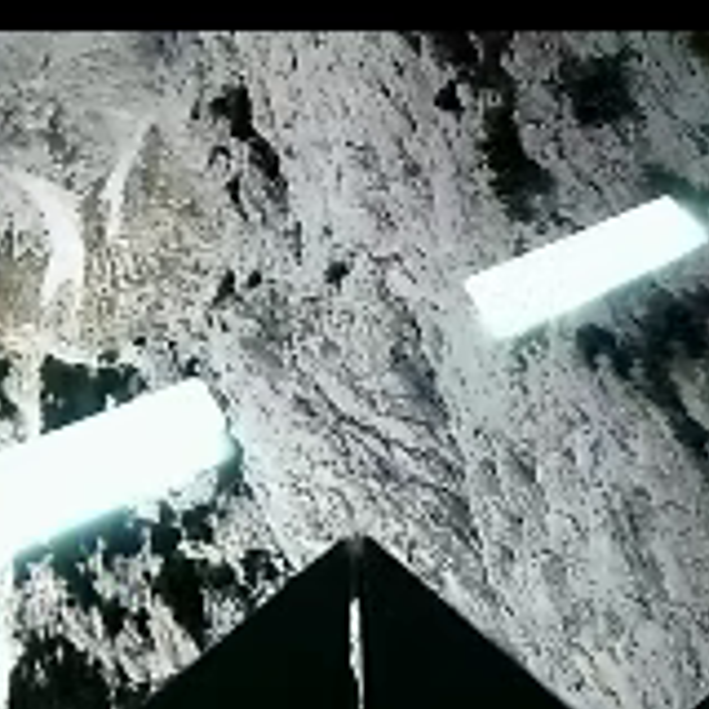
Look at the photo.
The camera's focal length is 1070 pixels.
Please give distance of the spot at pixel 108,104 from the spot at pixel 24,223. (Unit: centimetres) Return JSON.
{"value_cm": 10.1}
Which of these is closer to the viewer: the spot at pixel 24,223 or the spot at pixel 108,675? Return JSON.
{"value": "spot at pixel 108,675"}
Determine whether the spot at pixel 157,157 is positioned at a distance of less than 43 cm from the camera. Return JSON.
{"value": false}
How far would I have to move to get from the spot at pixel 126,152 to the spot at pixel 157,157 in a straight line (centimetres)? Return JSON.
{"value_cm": 1.7}
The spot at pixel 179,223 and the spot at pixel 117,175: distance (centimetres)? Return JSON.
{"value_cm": 4.5}
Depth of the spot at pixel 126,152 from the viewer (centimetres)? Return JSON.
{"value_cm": 60.3}
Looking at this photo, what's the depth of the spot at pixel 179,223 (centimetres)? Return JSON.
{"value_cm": 58.7}
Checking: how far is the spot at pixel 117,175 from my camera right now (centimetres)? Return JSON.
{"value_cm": 59.3}
